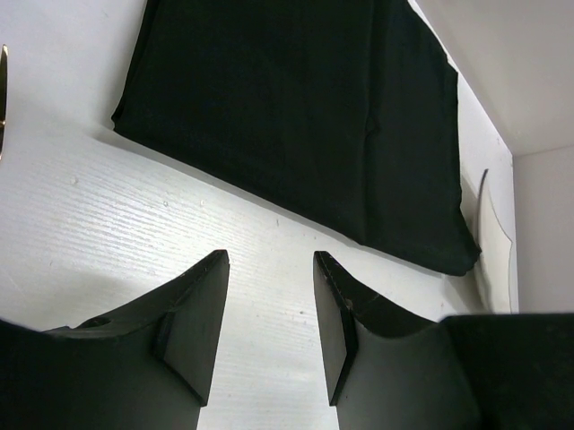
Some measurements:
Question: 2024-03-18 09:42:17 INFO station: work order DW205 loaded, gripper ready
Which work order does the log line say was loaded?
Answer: DW205

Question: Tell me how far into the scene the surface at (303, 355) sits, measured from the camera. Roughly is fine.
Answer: 11 inches.

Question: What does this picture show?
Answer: A piece of black cloth lies on a white surface, with the two dark fingers of a gripper reaching in from the bottom edge.

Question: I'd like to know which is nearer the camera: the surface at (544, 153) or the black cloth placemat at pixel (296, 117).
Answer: The black cloth placemat at pixel (296, 117).

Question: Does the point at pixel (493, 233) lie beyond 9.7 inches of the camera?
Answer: Yes.

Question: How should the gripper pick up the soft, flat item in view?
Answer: Pinch it by an edge and lift.

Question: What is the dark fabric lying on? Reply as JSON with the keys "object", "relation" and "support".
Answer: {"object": "black cloth", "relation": "on", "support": "white surface"}

